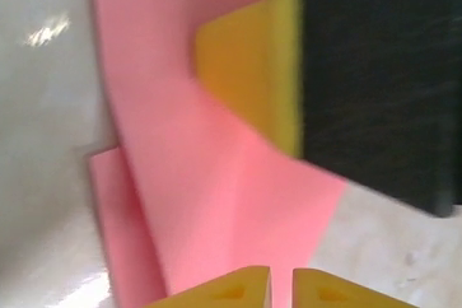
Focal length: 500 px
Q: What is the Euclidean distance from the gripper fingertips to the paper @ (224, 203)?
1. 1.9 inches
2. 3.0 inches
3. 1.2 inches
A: 1
